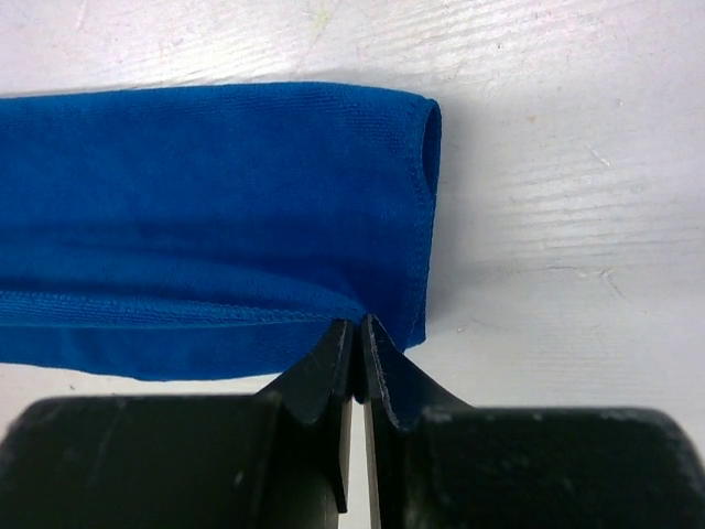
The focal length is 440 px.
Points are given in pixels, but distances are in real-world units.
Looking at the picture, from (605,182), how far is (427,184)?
0.064 metres

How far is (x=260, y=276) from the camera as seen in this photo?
7.51 inches

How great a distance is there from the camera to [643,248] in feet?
0.530

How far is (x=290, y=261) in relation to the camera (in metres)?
0.190

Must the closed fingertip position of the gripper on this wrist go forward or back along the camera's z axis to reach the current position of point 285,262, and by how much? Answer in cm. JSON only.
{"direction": "forward", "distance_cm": 4.2}

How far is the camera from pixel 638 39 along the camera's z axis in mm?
138

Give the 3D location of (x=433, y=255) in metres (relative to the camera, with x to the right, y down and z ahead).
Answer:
(0.030, -0.007, 0.183)

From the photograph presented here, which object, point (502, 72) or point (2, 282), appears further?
point (2, 282)

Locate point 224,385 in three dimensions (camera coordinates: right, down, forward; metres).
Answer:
(-0.077, 0.064, 0.242)

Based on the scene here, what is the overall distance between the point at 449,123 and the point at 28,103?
0.188 m

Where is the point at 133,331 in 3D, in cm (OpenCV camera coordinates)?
(-12.3, 3.2, 23.2)

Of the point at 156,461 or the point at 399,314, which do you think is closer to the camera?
the point at 156,461

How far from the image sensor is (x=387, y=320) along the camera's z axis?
18.3 centimetres

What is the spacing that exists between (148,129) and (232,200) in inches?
1.81

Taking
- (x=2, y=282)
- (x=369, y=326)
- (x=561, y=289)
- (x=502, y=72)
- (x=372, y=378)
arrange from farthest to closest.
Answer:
(x=2, y=282)
(x=561, y=289)
(x=502, y=72)
(x=369, y=326)
(x=372, y=378)

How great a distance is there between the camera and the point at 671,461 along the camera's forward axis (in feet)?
0.103

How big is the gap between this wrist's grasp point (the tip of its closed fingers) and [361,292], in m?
0.036

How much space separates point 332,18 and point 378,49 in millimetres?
20

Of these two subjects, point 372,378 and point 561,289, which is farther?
point 561,289

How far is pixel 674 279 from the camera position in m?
0.163

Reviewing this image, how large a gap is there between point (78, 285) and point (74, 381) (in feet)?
0.309

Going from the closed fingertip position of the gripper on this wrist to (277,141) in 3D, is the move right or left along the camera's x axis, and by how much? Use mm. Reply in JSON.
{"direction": "left", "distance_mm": 32}

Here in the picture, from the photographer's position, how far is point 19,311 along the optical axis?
20.6cm

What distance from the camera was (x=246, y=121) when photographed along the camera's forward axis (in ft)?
0.563

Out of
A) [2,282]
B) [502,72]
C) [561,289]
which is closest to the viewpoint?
[502,72]

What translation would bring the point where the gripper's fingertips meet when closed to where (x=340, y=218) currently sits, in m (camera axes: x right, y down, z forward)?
(-0.007, -0.040, 0.030)

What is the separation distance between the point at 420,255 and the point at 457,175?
34mm
